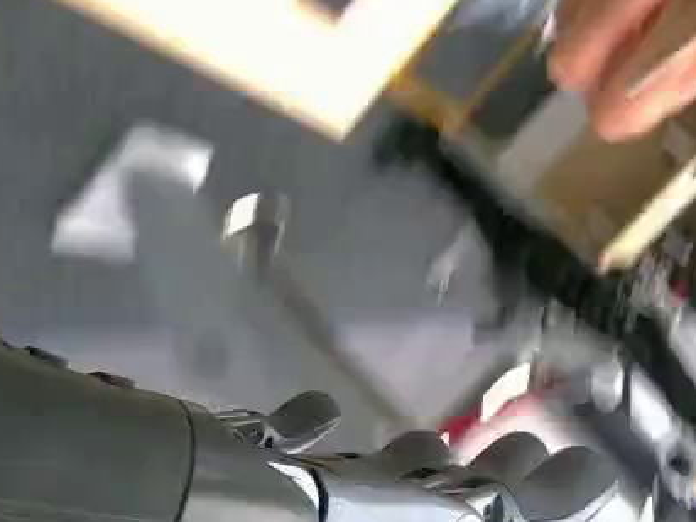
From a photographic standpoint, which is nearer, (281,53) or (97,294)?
(281,53)

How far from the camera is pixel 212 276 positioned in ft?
5.121

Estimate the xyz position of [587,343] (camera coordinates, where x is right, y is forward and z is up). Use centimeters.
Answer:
(61.7, 183.2, -21.3)

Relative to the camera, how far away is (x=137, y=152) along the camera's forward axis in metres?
1.715

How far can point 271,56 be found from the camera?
0.583 meters

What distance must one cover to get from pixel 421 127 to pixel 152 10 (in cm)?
198.6

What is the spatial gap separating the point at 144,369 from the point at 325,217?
0.757 metres

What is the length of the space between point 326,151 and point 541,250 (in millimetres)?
699

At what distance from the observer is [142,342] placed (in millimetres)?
2304

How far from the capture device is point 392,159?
2.482 meters

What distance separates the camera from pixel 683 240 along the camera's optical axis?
3.827 metres

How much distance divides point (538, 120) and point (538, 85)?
0.531 ft

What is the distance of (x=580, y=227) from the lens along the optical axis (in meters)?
2.525

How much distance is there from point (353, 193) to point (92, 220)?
948 millimetres

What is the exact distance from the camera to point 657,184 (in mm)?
2415

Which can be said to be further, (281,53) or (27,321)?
(27,321)

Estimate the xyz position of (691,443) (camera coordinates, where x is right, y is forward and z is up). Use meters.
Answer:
(0.842, 1.710, -0.448)

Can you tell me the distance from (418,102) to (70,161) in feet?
3.706

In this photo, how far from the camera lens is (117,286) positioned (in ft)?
6.622

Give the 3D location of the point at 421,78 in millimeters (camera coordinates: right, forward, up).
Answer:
(234, 2275, 572)
